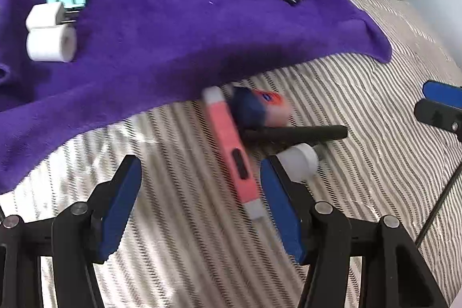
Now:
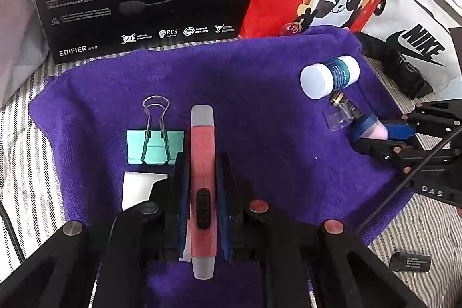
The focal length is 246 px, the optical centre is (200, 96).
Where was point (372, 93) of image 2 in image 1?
out of view
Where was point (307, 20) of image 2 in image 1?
out of view
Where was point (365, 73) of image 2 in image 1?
out of view
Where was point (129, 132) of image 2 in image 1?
out of view
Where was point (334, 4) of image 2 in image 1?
out of view
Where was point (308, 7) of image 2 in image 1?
out of view
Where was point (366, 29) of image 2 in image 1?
out of view
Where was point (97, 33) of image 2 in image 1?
out of view
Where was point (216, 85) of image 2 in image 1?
out of view
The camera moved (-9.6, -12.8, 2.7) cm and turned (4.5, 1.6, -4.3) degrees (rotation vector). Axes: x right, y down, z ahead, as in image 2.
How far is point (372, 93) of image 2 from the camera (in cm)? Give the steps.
Match in image 1: out of view, so can't triangulate
Depth ≈ 25.0 cm
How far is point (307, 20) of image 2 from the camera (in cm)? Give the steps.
Match in image 1: out of view, so can't triangulate
Depth ≈ 26.0 cm
